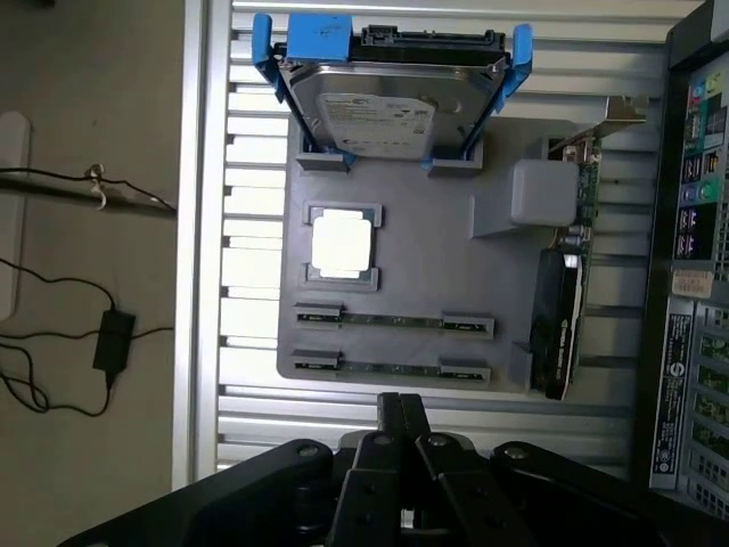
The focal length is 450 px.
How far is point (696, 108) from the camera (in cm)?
30.3
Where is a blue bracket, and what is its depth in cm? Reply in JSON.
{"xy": [521, 59], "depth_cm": 17.7}
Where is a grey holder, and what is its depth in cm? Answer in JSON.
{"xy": [404, 222], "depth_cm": 33.8}
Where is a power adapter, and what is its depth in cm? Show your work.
Pixel: (114, 339)
Endpoints: (106, 374), (121, 311)
Apparent span = sqrt((121 - 106)**2 + (374 - 311)**2) = 65 px
Physical span ~ 18.6 cm
Depth = focal length * physical span / apparent span = 450 * 18.6 / 65 = 128.8 cm
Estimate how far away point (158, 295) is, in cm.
124.5
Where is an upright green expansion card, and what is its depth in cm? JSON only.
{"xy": [567, 319], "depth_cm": 26.3}
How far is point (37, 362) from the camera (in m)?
1.280
